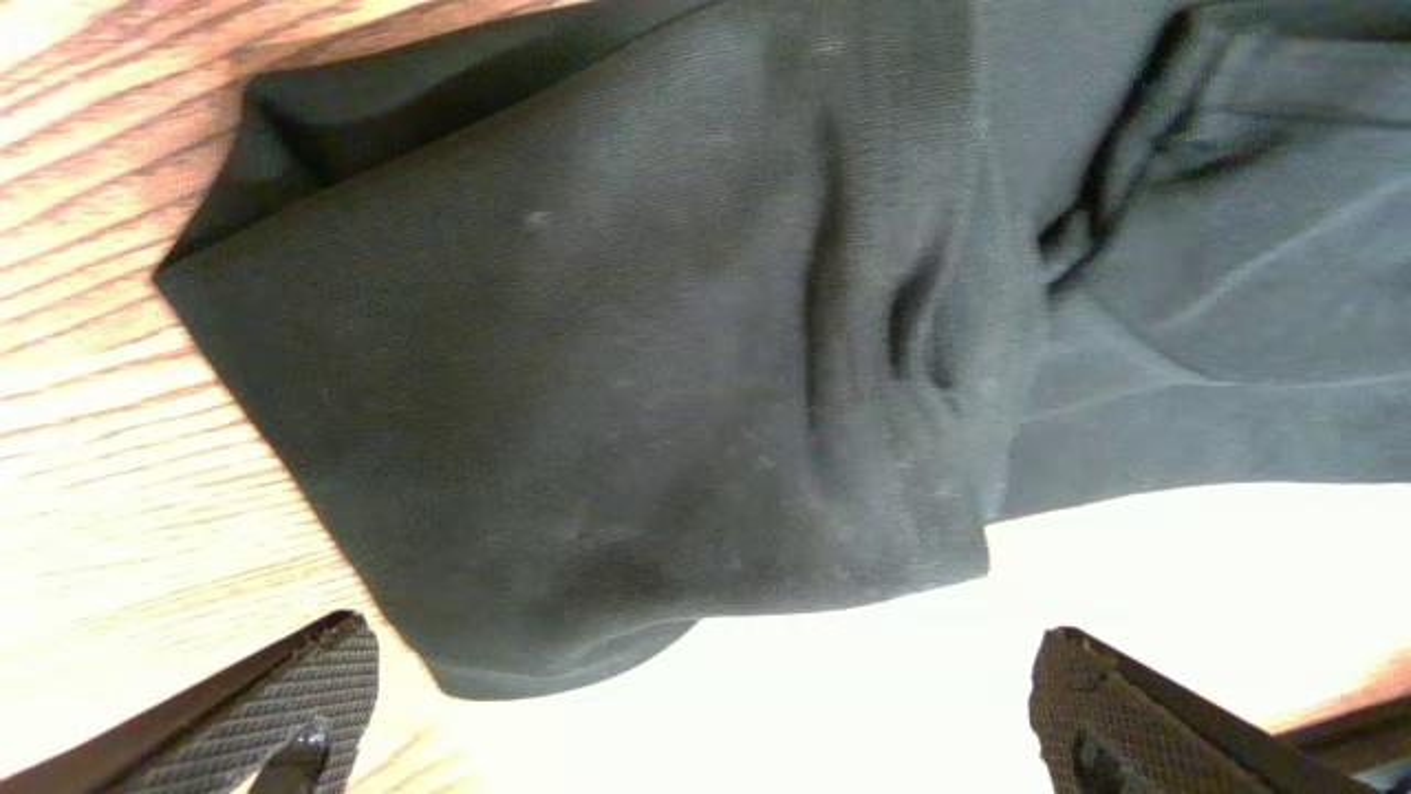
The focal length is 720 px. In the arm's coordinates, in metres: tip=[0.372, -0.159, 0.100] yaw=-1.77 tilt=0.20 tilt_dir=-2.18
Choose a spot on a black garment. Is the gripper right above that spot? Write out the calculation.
Black garment: pixel (633, 276)
Going straight down, the gripper lands at: (633, 342)
Gap right in the image ≈ 0.001 m
Gap up in the image ≈ 0.016 m
Image right, in the arm's axes = (cos(yaw), sin(yaw)) = (cos(-1.77), sin(-1.77)) = (-0.198, -0.980)
Image up, in the arm's axes = (-sin(yaw), cos(yaw)) = (0.980, -0.198)
Move = gap right * image right + gap up * image up = 0.001 * (-0.198, -0.980) + 0.016 * (0.980, -0.198) = (0.015, -0.004) m
New position = tip + move = (0.372, -0.159) + (0.015, -0.004) = (0.387, -0.163) m
Length of the move = sqrt(0.015^2 + (-0.004)^2) = 0.016 m
Lined up (within 0.02 m)? 0.016 < 0.02, so yes
